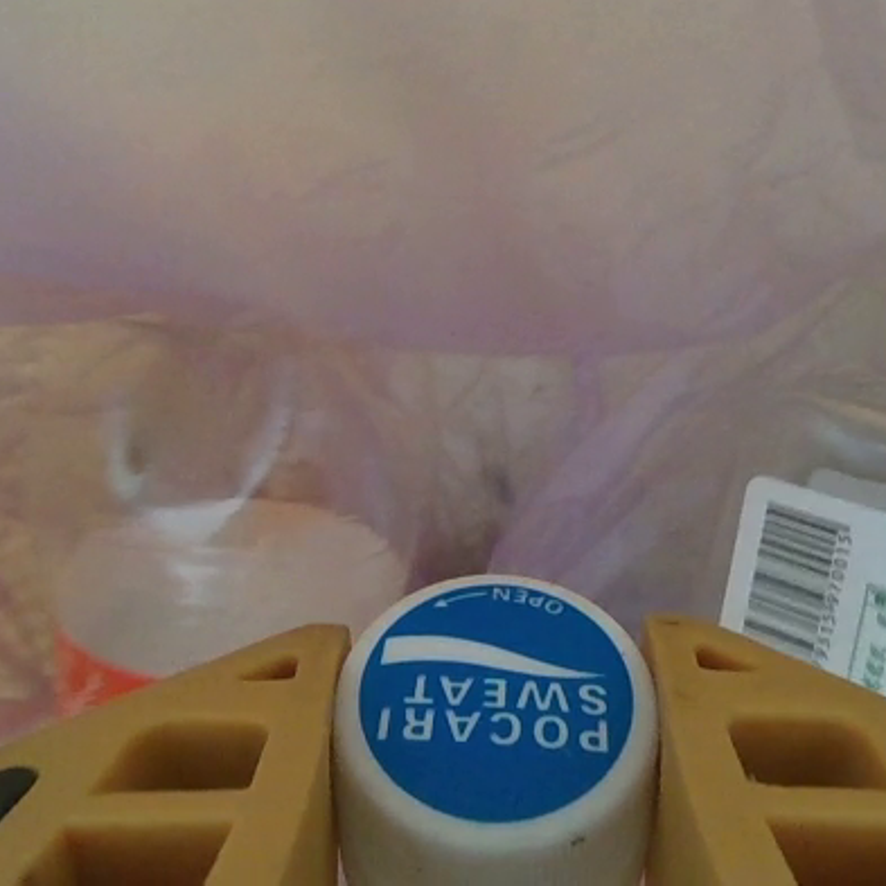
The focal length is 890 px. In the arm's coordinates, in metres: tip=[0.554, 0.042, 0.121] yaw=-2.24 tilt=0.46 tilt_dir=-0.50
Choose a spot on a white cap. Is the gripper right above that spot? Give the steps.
White cap: pixel (494, 740)
Where the gripper would land: (494, 666)
Offset right in the image ≈ 0.002 m
Offset up in the image ≈ 0.005 m (as if seen from straight overhead; perspective puts the point's pixel below the landing spot)
Image right, in the arm's axes = (cos(yaw), sin(yaw)) = (cos(-2.24), sin(-2.24)) = (-0.620, -0.784)
Image up, in the arm's axes = (-sin(yaw), cos(yaw)) = (0.784, -0.620)
Move = offset right * image right + offset up * image up = 0.002 * (-0.620, -0.784) + 0.005 * (0.784, -0.620) = (0.003, -0.005) m
New position = tip + move = (0.554, 0.042) + (0.003, -0.005) = (0.557, 0.037) m
Distance to move = sqrt(0.003^2 + (-0.005)^2) = 0.006 m
Lined up (within 0.02 m)? 0.006 < 0.02, so yes
